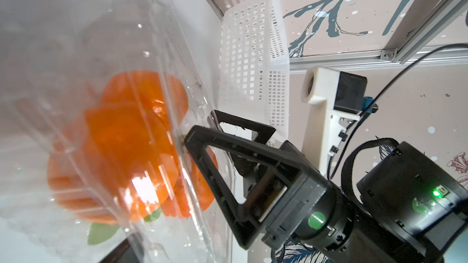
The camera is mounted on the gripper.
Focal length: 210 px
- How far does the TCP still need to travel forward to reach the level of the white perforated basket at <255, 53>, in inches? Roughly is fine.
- 12 inches in the pointing direction.
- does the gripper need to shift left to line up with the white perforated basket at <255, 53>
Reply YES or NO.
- NO.
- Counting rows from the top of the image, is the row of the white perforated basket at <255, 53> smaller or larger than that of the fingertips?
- The row number is smaller for the white perforated basket at <255, 53>.
